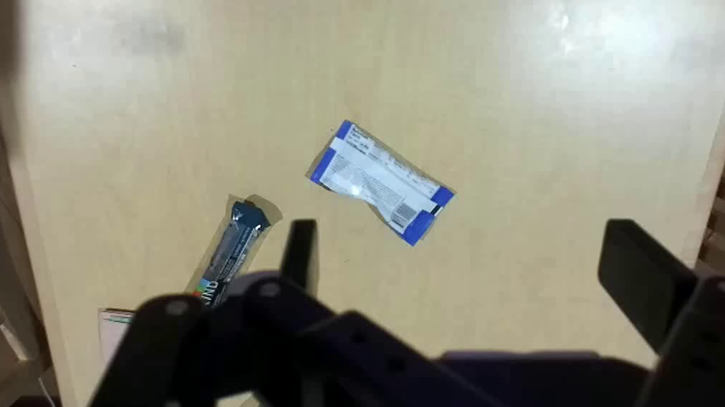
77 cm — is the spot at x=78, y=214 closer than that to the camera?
Yes.

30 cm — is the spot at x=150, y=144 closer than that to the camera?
No.

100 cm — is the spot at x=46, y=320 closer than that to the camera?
Yes.

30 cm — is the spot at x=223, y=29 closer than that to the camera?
No.

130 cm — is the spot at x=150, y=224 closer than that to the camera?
Yes.

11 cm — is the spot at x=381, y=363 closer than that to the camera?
Yes.

